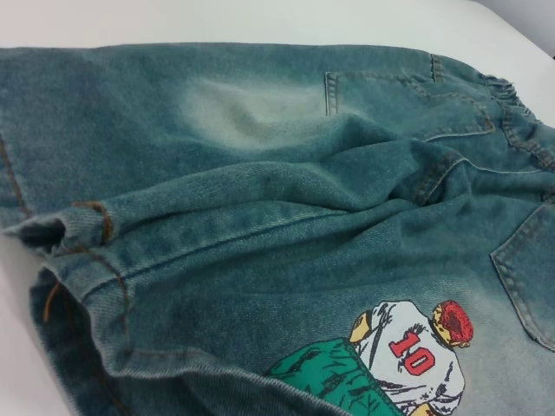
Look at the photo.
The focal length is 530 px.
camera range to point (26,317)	199 millimeters
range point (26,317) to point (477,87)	435 millimeters
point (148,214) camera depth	202 millimeters
